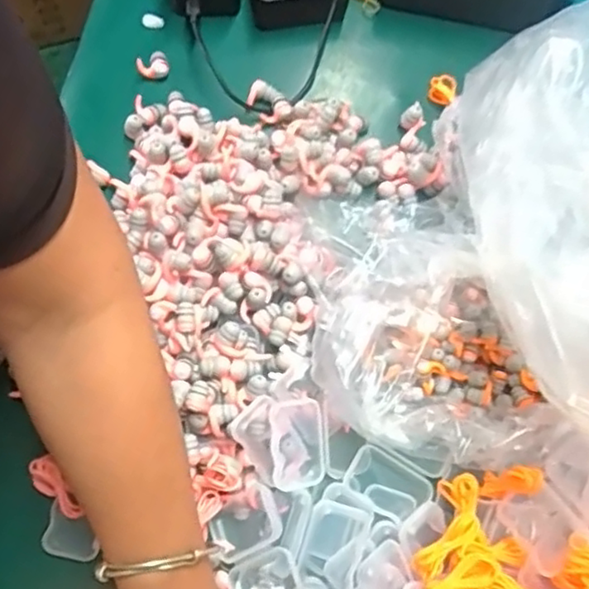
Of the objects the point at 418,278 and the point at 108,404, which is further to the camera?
the point at 418,278

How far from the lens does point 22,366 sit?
294 mm

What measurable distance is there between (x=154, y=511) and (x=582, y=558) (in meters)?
0.23

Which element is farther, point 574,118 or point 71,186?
point 574,118

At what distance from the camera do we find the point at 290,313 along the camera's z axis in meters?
0.43

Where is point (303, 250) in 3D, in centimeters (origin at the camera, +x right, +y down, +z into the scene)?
(0.5, -2.9, 43.3)

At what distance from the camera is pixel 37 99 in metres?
0.25

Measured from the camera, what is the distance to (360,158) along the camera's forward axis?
0.48 m

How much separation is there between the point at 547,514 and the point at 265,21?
40.6 centimetres

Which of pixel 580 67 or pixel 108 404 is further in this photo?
pixel 580 67

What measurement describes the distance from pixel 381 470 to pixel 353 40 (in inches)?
12.89

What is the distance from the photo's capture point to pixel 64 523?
1.325ft

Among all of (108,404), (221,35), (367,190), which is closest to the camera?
(108,404)

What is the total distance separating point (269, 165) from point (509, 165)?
0.546ft

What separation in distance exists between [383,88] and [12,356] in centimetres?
35.1

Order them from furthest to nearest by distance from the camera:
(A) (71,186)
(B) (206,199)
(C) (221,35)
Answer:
(C) (221,35)
(B) (206,199)
(A) (71,186)

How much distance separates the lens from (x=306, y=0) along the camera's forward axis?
0.50 metres

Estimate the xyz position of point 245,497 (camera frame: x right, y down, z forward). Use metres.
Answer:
(-0.032, 0.131, 0.410)

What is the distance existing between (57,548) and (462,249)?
31.8cm

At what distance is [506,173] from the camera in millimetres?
374

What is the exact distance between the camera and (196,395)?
1.282 feet

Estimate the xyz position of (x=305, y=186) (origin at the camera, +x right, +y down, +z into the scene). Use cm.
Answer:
(0.7, -7.8, 48.0)

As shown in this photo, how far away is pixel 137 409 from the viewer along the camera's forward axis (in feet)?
0.99
